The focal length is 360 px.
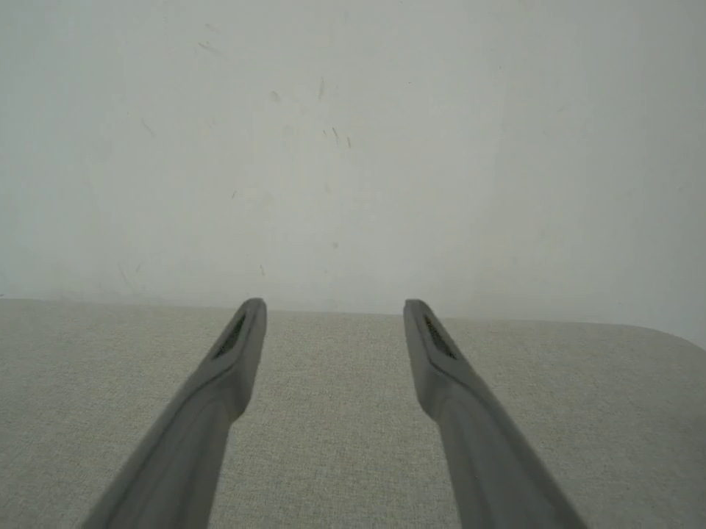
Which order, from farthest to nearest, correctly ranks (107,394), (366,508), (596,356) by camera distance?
(596,356) → (107,394) → (366,508)

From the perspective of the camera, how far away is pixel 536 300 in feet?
1.854

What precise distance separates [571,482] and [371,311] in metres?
0.386

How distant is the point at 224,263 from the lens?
1.943ft

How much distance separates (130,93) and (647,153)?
68.8cm

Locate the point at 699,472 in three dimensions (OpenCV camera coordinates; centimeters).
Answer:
(23.8, 14.3, 24.8)

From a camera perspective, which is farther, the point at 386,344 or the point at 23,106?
the point at 23,106

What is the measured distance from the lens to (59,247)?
61.9 centimetres

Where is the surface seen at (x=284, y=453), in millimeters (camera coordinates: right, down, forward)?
(-48, 131, 250)

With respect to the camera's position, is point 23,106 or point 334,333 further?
point 23,106

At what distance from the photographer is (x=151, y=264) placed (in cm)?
60.9

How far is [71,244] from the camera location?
2.006 ft

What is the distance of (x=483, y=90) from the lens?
0.448 m

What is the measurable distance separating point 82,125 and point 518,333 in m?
0.657

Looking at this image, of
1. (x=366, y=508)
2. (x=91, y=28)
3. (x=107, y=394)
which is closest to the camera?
(x=366, y=508)

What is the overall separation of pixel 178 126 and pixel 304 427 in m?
0.444

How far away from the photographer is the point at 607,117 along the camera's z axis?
1.472 feet

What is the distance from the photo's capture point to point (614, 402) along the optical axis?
1.013ft

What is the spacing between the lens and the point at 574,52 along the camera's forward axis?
1.385 feet

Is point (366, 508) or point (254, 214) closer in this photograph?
point (366, 508)

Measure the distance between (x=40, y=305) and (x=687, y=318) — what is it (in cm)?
94.7

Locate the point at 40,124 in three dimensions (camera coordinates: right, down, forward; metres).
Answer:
(-0.478, -0.214, 0.519)

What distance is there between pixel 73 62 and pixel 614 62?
0.694 m
